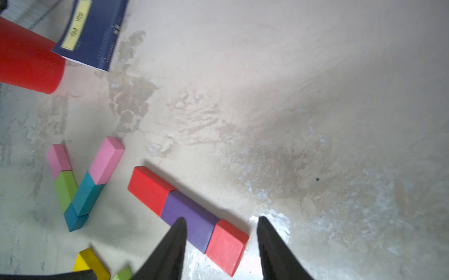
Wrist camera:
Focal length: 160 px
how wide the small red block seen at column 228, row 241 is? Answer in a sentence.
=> The small red block seen at column 228, row 241 measures 32 millimetres across.
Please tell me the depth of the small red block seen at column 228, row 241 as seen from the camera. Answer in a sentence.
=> Measured from the camera, the small red block seen at column 228, row 241 is 141 millimetres away.
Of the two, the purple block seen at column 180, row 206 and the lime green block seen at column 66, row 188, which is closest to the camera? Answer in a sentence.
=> Checking the purple block seen at column 180, row 206 against the lime green block seen at column 66, row 188, the one with less depth is the purple block.
